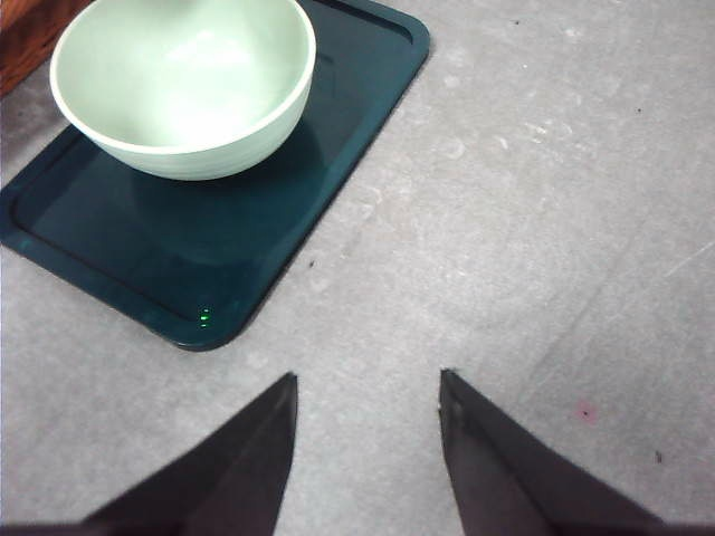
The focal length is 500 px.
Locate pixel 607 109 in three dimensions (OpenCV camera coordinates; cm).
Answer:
(15.7, -10.2, 33.1)

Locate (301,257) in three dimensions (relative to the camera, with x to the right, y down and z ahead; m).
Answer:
(-0.037, -0.005, 0.279)

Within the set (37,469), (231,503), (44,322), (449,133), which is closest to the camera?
(231,503)

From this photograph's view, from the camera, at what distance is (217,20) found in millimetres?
302

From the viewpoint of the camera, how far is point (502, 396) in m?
0.249

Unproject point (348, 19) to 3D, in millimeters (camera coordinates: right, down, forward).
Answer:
(-14, -174, 358)

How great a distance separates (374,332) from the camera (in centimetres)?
26.2

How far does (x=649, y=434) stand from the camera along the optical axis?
0.243 metres

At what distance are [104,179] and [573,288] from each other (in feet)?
0.895

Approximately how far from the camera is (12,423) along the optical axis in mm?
237

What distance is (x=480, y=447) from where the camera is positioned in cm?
8.9

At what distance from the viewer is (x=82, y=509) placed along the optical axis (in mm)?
223

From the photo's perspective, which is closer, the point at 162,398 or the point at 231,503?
the point at 231,503

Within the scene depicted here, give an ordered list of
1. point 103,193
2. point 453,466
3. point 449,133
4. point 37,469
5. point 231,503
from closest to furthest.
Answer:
point 231,503 → point 453,466 → point 37,469 → point 103,193 → point 449,133

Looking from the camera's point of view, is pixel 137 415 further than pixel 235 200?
No

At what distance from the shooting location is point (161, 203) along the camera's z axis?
289 millimetres

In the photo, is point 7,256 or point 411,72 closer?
point 7,256

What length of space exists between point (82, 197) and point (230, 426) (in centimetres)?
24.7

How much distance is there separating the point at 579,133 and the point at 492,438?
0.283 meters

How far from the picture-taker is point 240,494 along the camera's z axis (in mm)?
82

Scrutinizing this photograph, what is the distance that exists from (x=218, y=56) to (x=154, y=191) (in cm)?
9.3

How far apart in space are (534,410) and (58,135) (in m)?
0.313

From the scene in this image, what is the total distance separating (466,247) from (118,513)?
23.8 cm
